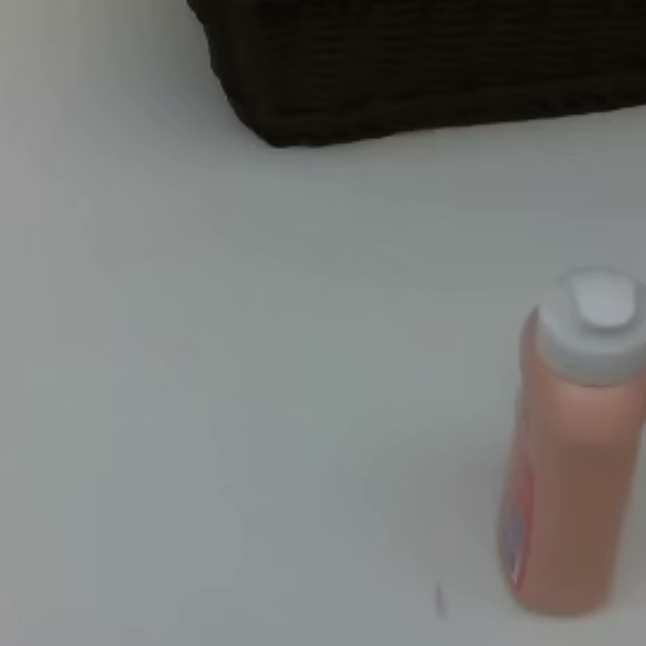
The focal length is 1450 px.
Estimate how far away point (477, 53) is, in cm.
53.4
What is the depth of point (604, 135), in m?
0.56
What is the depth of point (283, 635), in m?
0.42
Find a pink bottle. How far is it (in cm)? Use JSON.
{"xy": [580, 451], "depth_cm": 35.8}
